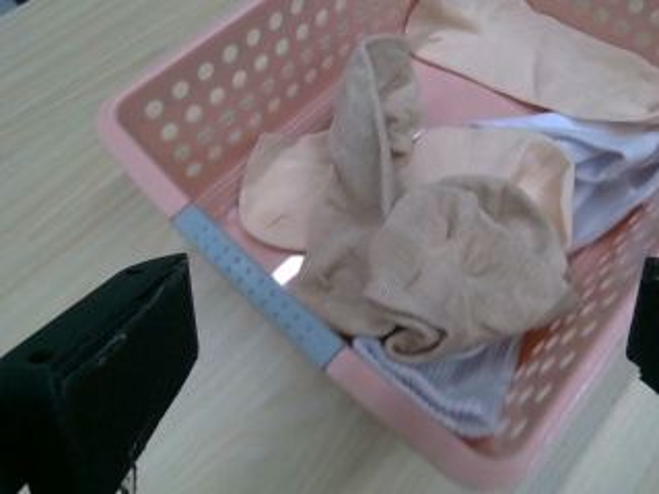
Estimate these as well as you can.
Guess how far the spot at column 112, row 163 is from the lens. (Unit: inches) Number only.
11.2
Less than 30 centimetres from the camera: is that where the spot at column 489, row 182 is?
Yes
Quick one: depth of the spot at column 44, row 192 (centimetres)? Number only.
28.0
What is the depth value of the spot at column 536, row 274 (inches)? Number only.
7.3
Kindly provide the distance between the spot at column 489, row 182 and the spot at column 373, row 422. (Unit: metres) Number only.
0.127
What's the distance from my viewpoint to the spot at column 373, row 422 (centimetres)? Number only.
21.3
